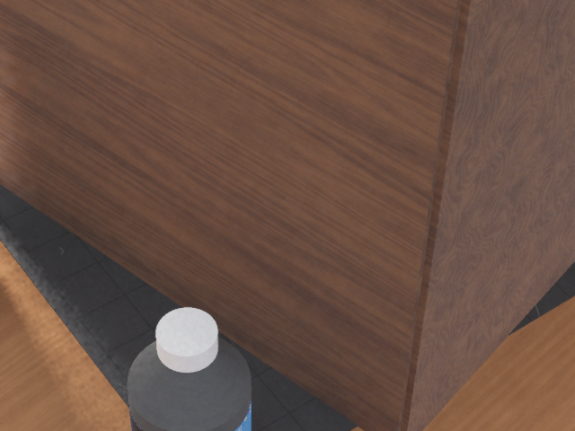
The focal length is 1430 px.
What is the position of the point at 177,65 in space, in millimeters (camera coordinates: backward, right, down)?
(-725, -56, -76)

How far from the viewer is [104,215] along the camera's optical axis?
87.0cm

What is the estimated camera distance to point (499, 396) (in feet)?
2.741

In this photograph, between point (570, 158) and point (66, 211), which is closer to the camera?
point (570, 158)

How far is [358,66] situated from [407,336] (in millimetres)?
164

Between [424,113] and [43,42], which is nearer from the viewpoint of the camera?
[424,113]

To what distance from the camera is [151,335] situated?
85.9 centimetres

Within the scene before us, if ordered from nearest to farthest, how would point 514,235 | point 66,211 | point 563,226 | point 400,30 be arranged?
point 400,30
point 514,235
point 563,226
point 66,211

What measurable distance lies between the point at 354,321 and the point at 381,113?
0.505 feet

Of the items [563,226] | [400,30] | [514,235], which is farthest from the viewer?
[563,226]

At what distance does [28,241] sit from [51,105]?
0.368 feet

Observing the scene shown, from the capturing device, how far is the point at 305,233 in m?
0.738

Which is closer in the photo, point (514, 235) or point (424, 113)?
point (424, 113)

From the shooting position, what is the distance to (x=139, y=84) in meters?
0.759

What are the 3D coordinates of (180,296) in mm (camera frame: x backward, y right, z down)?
(-868, -65, 49)

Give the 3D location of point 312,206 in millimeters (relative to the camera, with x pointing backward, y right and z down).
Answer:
(-720, 12, -4)

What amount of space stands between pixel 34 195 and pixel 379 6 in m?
0.381

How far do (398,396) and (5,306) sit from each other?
10.08 inches

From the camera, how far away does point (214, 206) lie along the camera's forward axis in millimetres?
781

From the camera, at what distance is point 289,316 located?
797 mm

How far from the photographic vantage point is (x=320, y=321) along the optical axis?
30.66 inches

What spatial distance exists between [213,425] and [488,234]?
0.171m

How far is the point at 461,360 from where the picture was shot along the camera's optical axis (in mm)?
811
